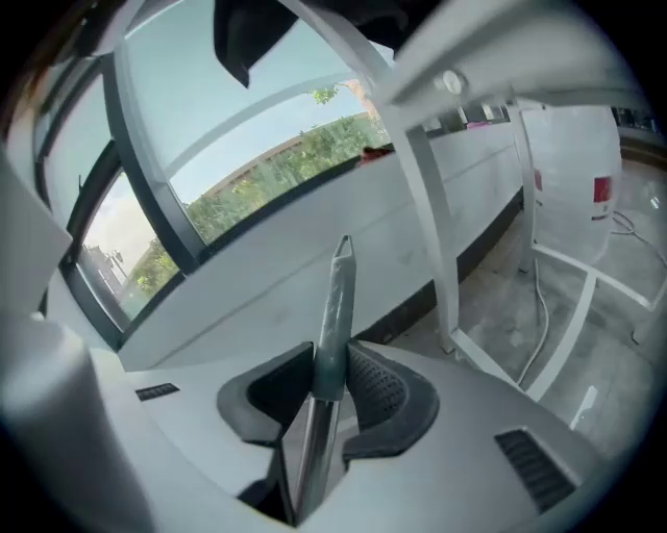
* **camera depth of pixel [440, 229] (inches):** 6.3
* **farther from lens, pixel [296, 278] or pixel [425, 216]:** pixel [296, 278]
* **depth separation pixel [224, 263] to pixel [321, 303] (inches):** 2.8
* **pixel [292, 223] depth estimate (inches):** 9.1
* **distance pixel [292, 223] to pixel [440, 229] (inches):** 7.9
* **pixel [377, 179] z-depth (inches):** 9.7
